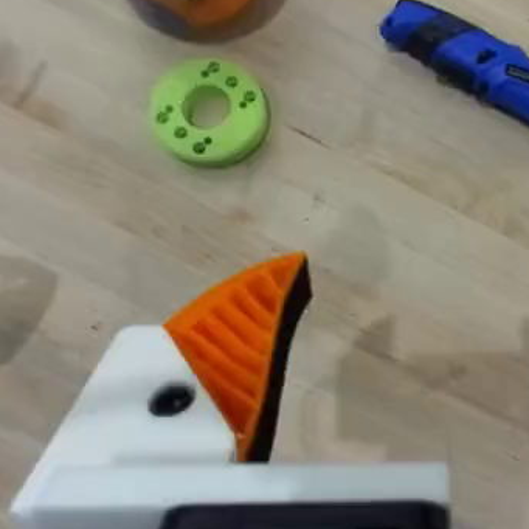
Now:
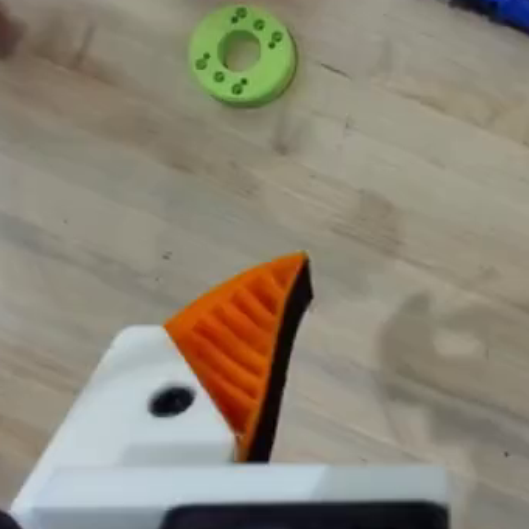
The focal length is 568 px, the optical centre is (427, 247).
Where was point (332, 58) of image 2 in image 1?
[308, 124]
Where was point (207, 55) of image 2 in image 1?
[169, 108]
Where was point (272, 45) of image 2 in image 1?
[243, 105]
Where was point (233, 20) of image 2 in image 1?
[203, 74]
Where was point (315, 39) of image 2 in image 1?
[291, 103]
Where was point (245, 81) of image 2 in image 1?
[210, 140]
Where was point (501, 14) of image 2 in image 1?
[491, 97]
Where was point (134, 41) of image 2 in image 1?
[90, 84]
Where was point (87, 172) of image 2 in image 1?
[16, 224]
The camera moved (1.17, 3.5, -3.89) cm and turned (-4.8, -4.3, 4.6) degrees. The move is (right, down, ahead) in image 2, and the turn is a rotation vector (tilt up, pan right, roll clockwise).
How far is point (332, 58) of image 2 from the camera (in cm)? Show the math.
In image 1: (308, 124)
Lens distortion: small
Without the rotation = (308, 124) rotated by (4.8, 4.3, -4.6) degrees = (338, 84)
Shift in y = 84 - 58 = 26 px
Pixels from centre = 84 - 247 = -163 px
Depth = (focal length * move down - pixels from centre * move ahead) / shift = (568 * 3.5 - (-163) * (-3.89)) / 26 = (1988 - 634.07) / 26 = 1353.93 / 26 = 52.1 cm
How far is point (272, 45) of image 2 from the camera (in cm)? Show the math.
In image 1: (243, 105)
Lens distortion: small
Without the rotation = (243, 105) rotated by (4.8, 4.3, -4.6) degrees = (273, 71)
Shift in y = 71 - 45 = 26 px
Pixels from centre = 71 - 247 = -176 px
Depth = (focal length * move down - pixels from centre * move ahead) / shift = (568 * 3.5 - (-176) * (-3.89)) / 26 = (1988 - 684.64) / 26 = 1303.36 / 26 = 50.1 cm
